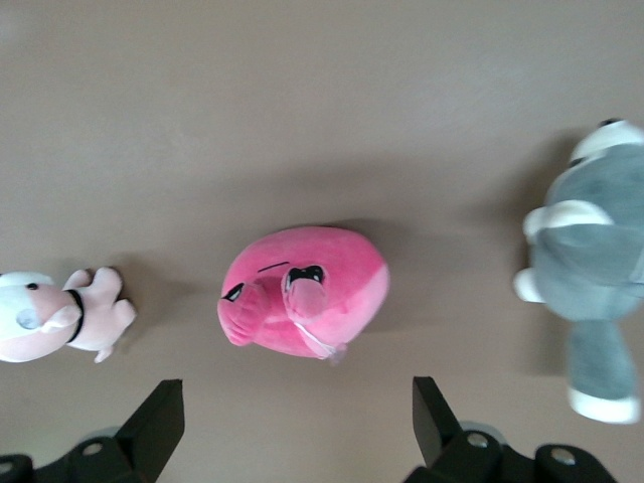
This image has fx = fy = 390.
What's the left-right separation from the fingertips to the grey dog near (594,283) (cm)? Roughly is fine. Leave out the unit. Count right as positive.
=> 25
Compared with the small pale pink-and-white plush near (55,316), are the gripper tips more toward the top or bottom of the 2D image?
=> bottom
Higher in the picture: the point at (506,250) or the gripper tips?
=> the point at (506,250)
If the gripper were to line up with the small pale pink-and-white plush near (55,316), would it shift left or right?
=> left
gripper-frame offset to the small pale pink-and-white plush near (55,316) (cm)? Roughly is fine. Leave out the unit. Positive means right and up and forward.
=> [-30, -6, 29]
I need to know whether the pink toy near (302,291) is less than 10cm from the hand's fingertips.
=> no
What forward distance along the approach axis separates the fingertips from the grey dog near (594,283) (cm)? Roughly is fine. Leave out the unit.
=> 18
